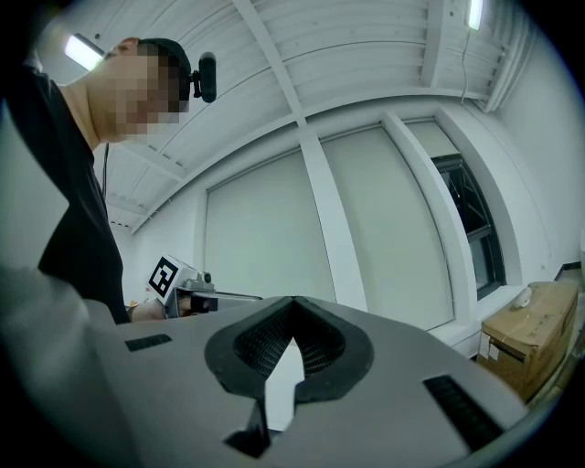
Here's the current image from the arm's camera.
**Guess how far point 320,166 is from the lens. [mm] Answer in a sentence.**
Point 320,166 is at a depth of 1217 mm.

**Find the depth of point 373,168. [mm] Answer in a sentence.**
From the lens, point 373,168 is about 1206 mm away.

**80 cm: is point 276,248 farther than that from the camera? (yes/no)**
yes

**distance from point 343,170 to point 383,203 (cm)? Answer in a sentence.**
The actual distance between point 343,170 and point 383,203 is close to 51.9 cm.

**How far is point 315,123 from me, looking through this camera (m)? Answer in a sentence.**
The z-distance from the camera to point 315,123 is 1.320 m.

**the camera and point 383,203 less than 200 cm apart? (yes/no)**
yes

